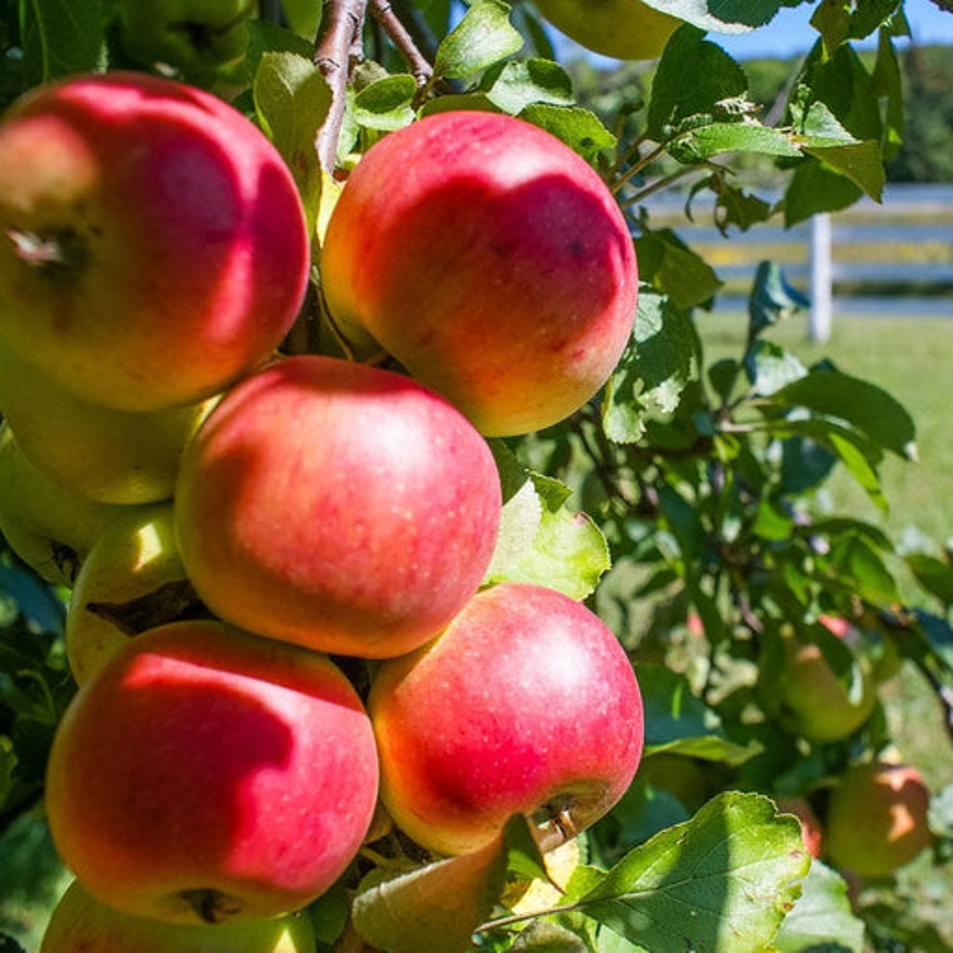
[request] Where along the depth axis is the green leaf at <295, 118>, counting from the camera? Reply in plain English.
[reply] Seen from the camera, the green leaf at <295, 118> lies at a depth of 43.6 cm.
